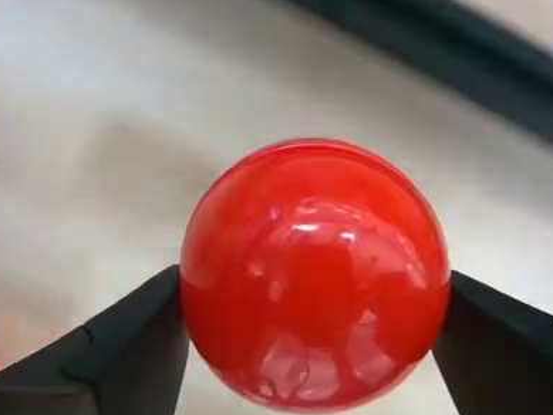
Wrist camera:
How far away from the viewer does the glossy red ball-shaped fruit at (312, 275) sit? No need to be exact. About 80 millimeters.
Looking at this photo, what's the depth of the spot at pixel (339, 68)? No need to be exact. About 149 millimeters.
From this vantage point, how far off is the spot at pixel (114, 377)? No need to be exact. About 63 millimeters.
